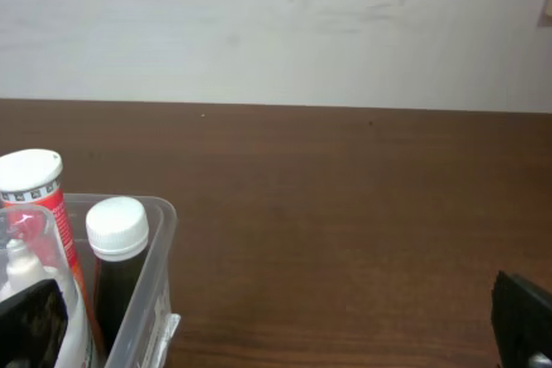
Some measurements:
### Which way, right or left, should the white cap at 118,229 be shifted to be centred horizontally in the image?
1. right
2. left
1.

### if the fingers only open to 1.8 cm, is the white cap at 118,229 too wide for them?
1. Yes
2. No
1.

